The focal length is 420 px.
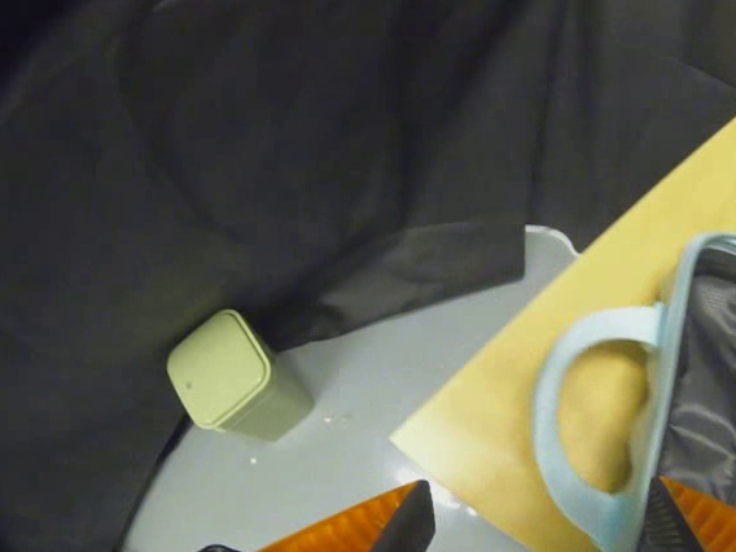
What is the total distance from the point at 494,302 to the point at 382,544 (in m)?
0.94

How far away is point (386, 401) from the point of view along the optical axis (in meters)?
0.90

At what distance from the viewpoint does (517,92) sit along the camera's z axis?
0.64 m

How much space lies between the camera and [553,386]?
0.554 feet

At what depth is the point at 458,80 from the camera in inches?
23.06

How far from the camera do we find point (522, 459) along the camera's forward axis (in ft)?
0.64

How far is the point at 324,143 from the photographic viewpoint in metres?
0.55

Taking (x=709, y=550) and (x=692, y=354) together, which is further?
(x=692, y=354)

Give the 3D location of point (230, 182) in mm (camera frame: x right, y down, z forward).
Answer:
(-186, -134, 504)

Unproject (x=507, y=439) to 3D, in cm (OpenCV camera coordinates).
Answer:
(7.2, 10.4, 20.4)

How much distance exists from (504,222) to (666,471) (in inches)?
31.81

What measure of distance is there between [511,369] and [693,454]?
0.12 m

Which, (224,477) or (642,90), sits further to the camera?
(224,477)

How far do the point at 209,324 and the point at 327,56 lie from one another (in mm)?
563

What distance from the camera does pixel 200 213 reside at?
0.51 metres

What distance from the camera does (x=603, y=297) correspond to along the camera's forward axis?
0.25 m

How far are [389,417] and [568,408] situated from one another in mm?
720

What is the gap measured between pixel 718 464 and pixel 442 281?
81.0 centimetres

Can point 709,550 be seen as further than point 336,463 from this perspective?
No

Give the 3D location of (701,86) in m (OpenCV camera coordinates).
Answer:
(0.505, -0.406, 0.472)

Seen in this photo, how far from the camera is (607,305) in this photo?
0.796ft

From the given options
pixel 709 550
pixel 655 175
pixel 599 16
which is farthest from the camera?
pixel 655 175

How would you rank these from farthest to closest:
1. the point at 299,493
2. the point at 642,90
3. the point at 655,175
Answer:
the point at 299,493 > the point at 655,175 > the point at 642,90
